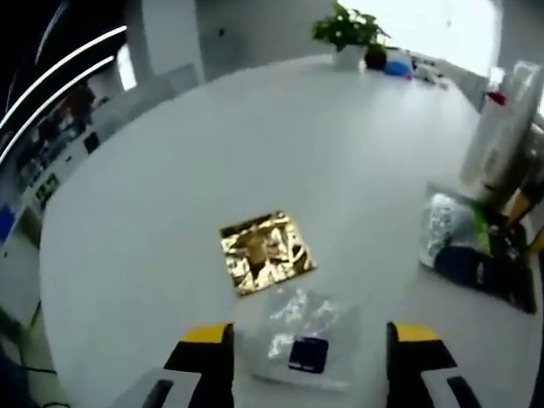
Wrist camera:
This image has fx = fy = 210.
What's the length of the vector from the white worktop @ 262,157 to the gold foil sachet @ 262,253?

about 13.7 centimetres

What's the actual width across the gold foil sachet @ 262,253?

about 6.3 centimetres

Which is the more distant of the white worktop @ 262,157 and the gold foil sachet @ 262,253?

the white worktop

